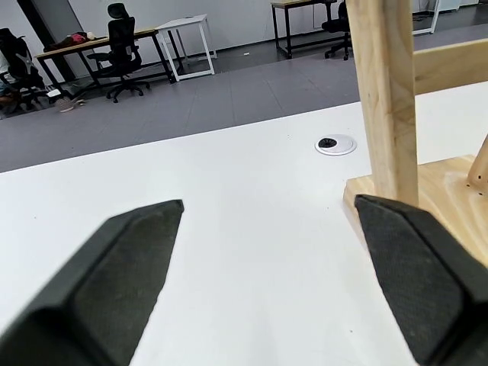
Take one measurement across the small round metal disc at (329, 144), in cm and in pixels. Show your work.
Physical span ≈ 6.1 cm
Opposite edges: (315, 144), (356, 144)
Apparent span = 356 - 315 = 41 px
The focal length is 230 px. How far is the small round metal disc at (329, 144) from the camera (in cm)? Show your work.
Distance = focal length × physical span / apparent span = 230 × 6.1 / 41 = 34.2 cm
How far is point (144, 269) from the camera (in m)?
0.071
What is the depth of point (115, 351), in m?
0.057
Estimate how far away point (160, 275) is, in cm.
8.1
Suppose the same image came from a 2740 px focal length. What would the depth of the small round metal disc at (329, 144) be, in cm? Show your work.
Distance = focal length × physical span / apparent span = 2740 × 6.1 / 41 = 407.7 cm
